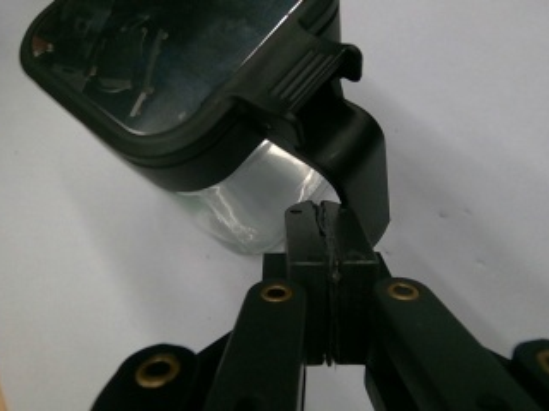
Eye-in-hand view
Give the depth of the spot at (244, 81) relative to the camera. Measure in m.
0.086
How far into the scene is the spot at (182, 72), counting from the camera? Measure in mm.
92
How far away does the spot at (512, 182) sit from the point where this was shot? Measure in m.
0.151
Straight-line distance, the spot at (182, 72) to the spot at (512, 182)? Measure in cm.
13.7
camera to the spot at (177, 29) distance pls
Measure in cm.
9.7
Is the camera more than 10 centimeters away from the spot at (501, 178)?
yes
